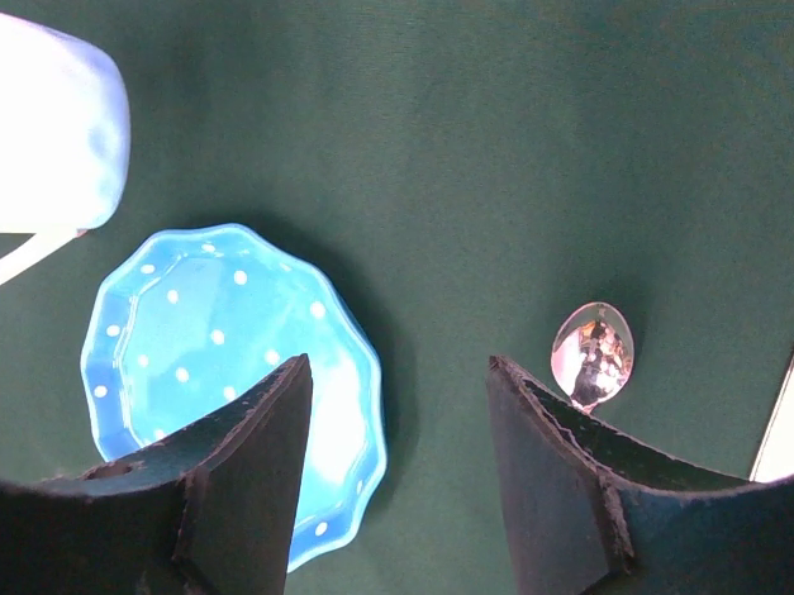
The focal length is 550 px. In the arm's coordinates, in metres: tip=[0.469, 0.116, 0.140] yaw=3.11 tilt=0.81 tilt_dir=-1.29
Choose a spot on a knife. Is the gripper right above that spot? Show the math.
Knife: pixel (792, 429)
Going straight down, the gripper lands at: (479, 308)
Error right in the picture ≈ 0.135 m
Error up in the picture ≈ -0.047 m
Picture right, in the arm's axes = (cos(yaw), sin(yaw)) = (cos(3.11), sin(3.11)) = (-1.000, 0.032)
Picture up, in the arm's axes = (-sin(yaw), cos(yaw)) = (-0.032, -1.000)
Move = error right * picture right + error up * picture up = 0.135 * (-1.000, 0.032) + (-0.047) * (-0.032, -1.000) = (-0.133, 0.051) m
Goal = tip + move = (0.469, 0.116) + (-0.133, 0.051) = (0.336, 0.167) m
Distance to move = sqrt((-0.133)^2 + 0.051^2) = 0.142 m
Lined up (within 0.02 m)? 0.142 >= 0.02, so no
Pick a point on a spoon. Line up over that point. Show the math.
Spoon: pixel (594, 341)
Going straight down, the gripper lands at: (479, 308)
Error right in the picture ≈ 0.053 m
Error up in the picture ≈ -0.008 m
Picture right, in the arm's axes = (cos(yaw), sin(yaw)) = (cos(3.11), sin(3.11)) = (-1.000, 0.032)
Picture up, in the arm's axes = (-sin(yaw), cos(yaw)) = (-0.032, -1.000)
Move = error right * picture right + error up * picture up = 0.053 * (-1.000, 0.032) + (-0.008) * (-0.032, -1.000) = (-0.053, 0.010) m
Goal = tip + move = (0.469, 0.116) + (-0.053, 0.010) = (0.416, 0.126) m
Distance to move = sqrt((-0.053)^2 + 0.010^2) = 0.054 m
Lined up to begin with (within 0.02 m)? 0.054 >= 0.02, so no
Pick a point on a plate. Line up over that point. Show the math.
Plate: pixel (214, 306)
Going straight down, the gripper lands at: (479, 308)
Error right in the picture ≈ -0.149 m
Error up in the picture ≈ -0.004 m
Picture right, in the arm's axes = (cos(yaw), sin(yaw)) = (cos(3.11), sin(3.11)) = (-1.000, 0.032)
Picture up, in the arm's axes = (-sin(yaw), cos(yaw)) = (-0.032, -1.000)
Move = error right * picture right + error up * picture up = -0.149 * (-1.000, 0.032) + (-0.004) * (-0.032, -1.000) = (0.149, -0.001) m
Goal = tip + move = (0.469, 0.116) + (0.149, -0.001) = (0.618, 0.115) m
Distance to move = sqrt(0.149^2 + (-0.001)^2) = 0.149 m
Lined up to begin with (within 0.02 m)? 0.149 >= 0.02, so no
